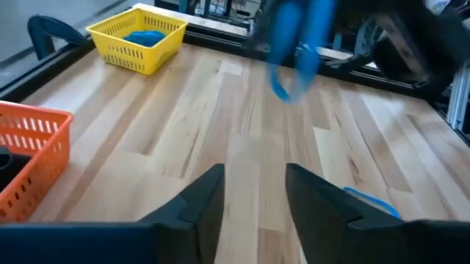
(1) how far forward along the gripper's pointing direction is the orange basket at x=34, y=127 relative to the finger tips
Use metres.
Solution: 0.125 m
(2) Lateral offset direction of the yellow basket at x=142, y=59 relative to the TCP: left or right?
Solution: left
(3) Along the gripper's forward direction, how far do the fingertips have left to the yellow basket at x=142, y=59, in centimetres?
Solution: 29.9 cm
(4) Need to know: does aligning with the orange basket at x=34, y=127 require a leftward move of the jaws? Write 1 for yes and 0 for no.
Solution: 1
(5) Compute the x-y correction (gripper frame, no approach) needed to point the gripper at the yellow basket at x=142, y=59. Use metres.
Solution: 0.161 m to the left and 0.039 m up
